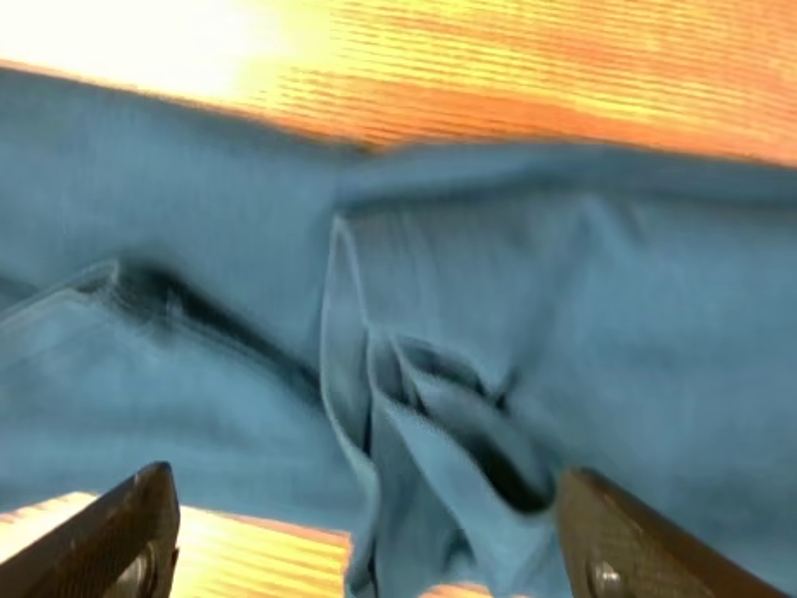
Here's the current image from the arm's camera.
Q1. Operator check: the shirt seen at column 146, row 325 left or right of TCP? Reply in plain English.
A1. My answer: left.

Q2. If the end effector travels 0.05m straight along where it's pointed, does it stop short of the shirt seen at column 146, row 325? Reply YES or NO.
A2. YES.

